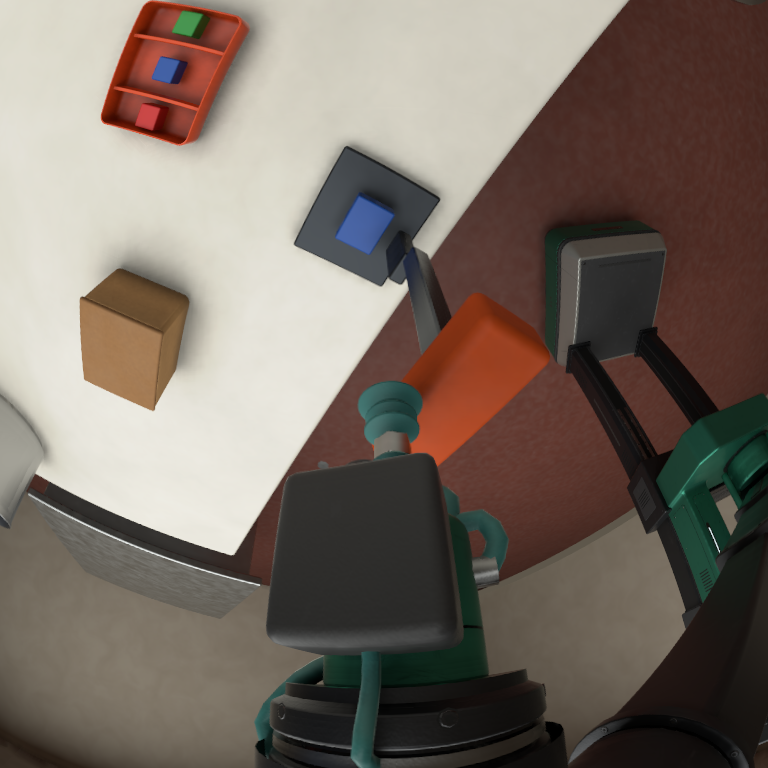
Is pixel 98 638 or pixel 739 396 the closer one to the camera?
pixel 739 396

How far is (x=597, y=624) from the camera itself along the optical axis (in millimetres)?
2843

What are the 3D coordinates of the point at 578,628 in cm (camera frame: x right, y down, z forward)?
(230.6, 289.9, 302.1)

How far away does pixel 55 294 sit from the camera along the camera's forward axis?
0.35 m

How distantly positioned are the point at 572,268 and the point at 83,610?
17.032 ft

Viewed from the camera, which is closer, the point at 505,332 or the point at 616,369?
the point at 505,332

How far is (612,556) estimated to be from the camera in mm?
3132

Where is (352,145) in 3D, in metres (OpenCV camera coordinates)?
(-0.031, -0.232, 0.288)

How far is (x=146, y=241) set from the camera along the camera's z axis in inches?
13.07

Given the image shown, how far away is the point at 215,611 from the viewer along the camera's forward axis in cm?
179.1

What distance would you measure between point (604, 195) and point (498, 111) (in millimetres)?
1163

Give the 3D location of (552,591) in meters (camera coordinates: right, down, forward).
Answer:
(2.160, 2.660, 3.615)

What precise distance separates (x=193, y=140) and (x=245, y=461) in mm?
532

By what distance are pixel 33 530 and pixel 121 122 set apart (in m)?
5.04

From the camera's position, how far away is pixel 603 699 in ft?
7.21

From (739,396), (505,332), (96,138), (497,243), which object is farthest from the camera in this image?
(739,396)

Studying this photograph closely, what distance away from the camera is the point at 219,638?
3118 millimetres

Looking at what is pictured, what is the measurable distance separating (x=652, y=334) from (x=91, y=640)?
5414mm

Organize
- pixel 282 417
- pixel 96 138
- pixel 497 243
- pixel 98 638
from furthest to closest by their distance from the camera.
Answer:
1. pixel 98 638
2. pixel 497 243
3. pixel 282 417
4. pixel 96 138

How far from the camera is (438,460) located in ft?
0.58

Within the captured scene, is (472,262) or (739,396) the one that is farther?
(739,396)

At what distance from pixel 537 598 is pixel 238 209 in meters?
5.07

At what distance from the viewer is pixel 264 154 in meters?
0.29
